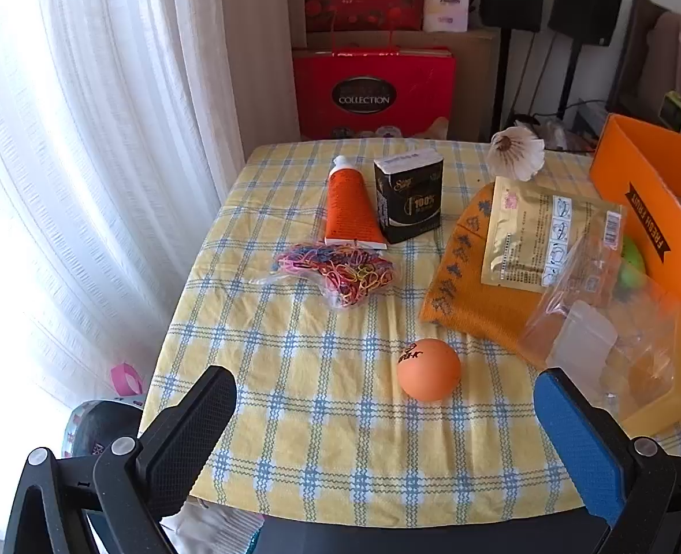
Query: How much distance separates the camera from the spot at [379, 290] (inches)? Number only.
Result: 11
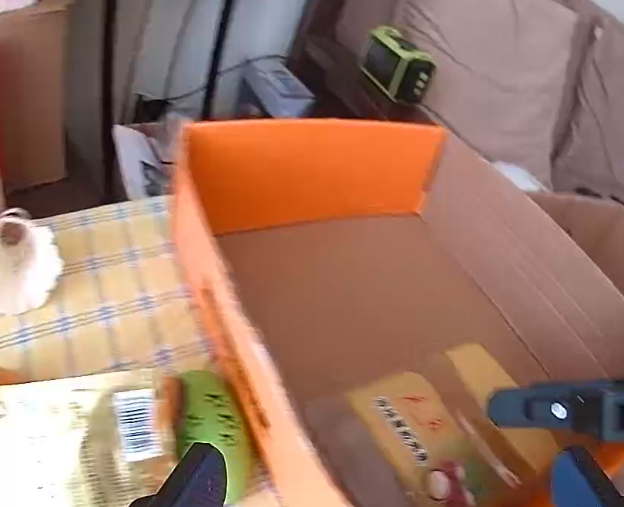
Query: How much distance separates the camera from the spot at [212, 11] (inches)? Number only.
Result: 35
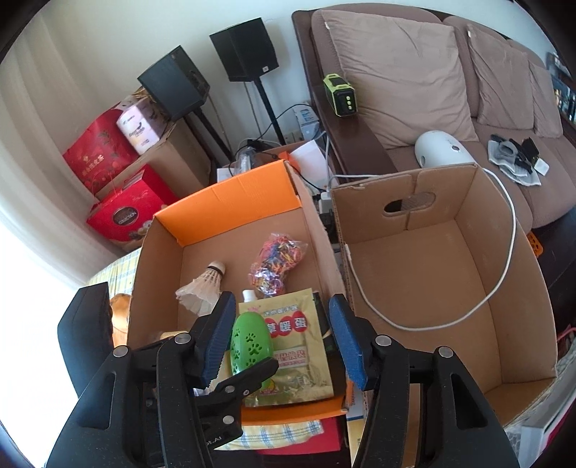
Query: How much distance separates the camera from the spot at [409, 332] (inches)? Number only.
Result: 11
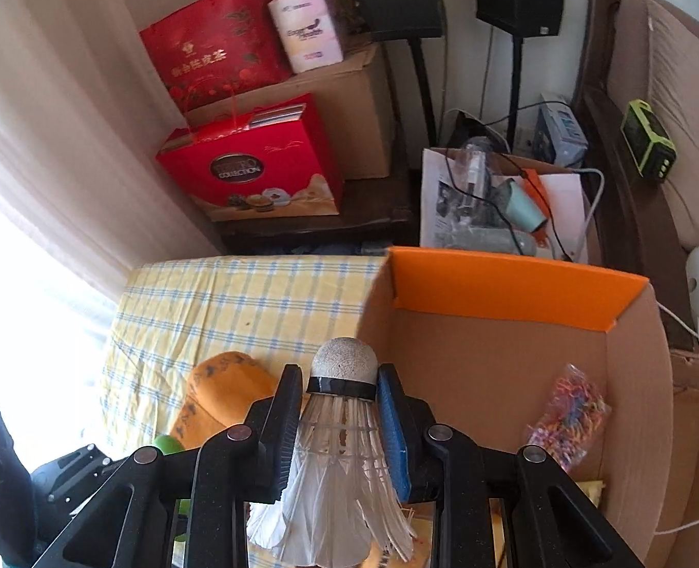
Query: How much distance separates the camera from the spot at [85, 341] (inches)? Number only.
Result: 18
